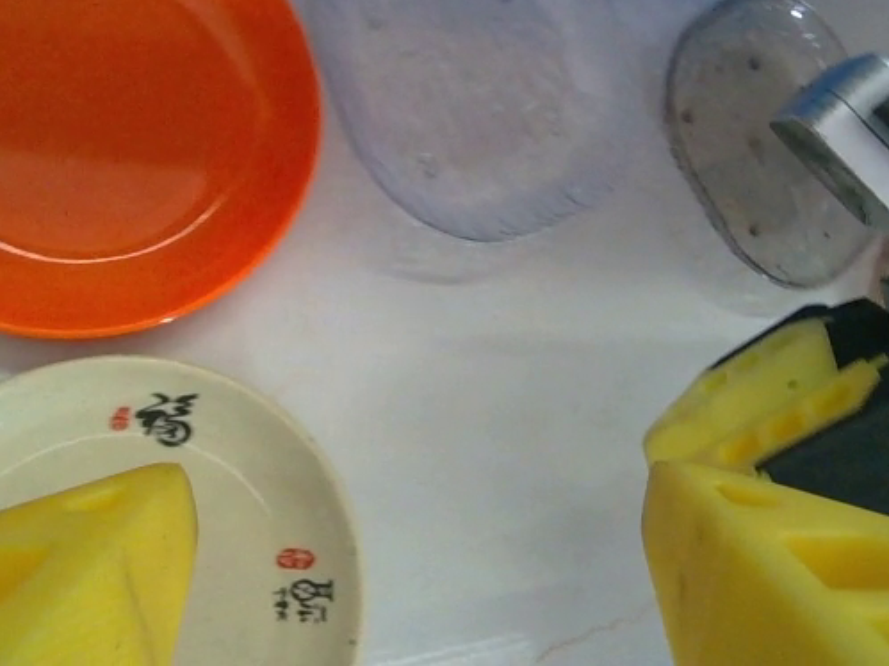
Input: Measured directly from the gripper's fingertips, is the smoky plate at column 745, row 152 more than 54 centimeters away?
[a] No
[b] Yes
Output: [a] No
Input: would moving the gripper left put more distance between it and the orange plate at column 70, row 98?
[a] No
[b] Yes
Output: [a] No
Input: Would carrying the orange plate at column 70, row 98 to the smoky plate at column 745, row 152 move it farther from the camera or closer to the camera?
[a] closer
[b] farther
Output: [b] farther
